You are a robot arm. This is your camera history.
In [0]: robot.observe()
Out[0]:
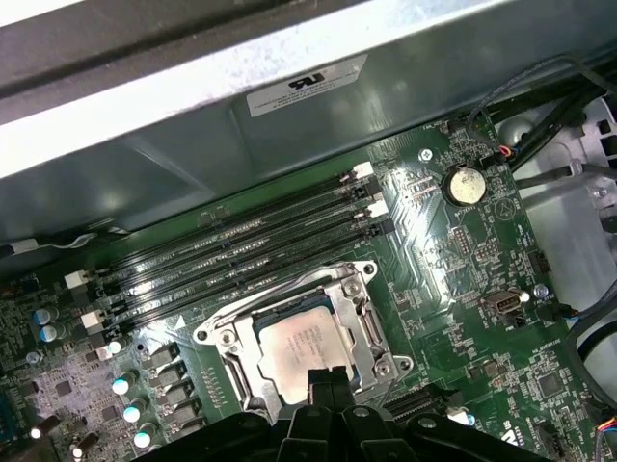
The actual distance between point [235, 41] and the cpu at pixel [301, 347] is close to 165 mm.
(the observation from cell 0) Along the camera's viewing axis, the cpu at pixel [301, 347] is 195 mm out.
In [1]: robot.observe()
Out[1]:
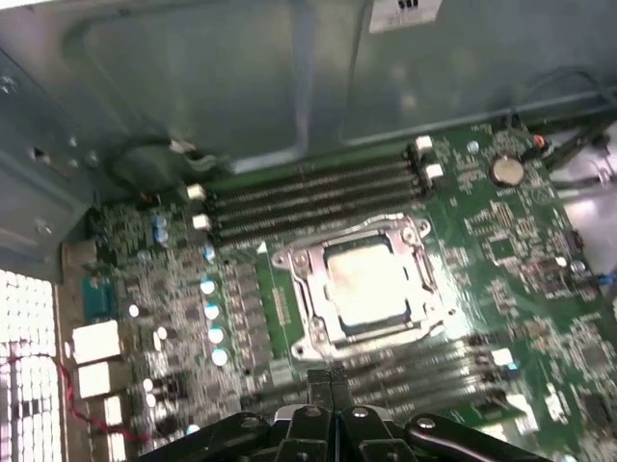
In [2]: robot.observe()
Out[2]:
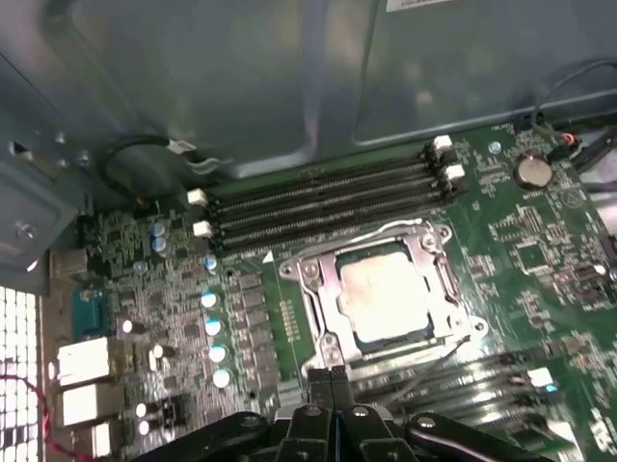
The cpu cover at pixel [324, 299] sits 207 mm from the camera.
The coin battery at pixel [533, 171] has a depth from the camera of 230 mm.
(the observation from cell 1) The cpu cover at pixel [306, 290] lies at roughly 228 mm from the camera.
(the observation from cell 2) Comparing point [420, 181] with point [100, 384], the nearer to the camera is point [100, 384].
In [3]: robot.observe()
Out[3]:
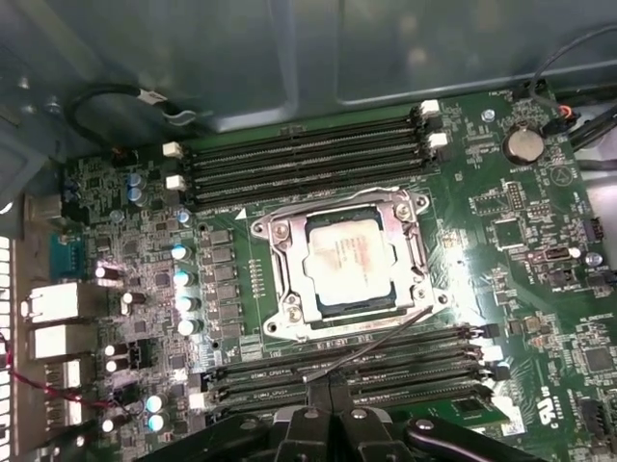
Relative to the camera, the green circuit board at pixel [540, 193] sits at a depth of 219 mm.
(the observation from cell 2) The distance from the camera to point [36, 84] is 140 mm.
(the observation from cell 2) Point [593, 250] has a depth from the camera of 220 mm.
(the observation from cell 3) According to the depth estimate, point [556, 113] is 226 mm from the camera.
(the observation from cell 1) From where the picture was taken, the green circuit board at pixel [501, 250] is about 241 mm away.
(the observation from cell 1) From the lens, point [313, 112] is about 212 mm away.
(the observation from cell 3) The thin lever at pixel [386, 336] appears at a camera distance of 204 mm.
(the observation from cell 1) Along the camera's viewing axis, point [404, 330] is 225 mm out.
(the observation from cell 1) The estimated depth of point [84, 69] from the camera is 149 mm.
